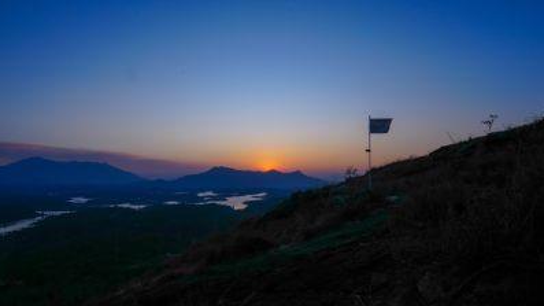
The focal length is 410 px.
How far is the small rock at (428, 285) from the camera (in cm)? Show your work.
Edges: (429, 271), (429, 303)
Real span: about 25.2 cm
Span in pixels = 303 - 271 = 32 px
Distance from the camera = focal length * real span / span in pixels = 410 * 25.2 / 32 = 322.9 cm
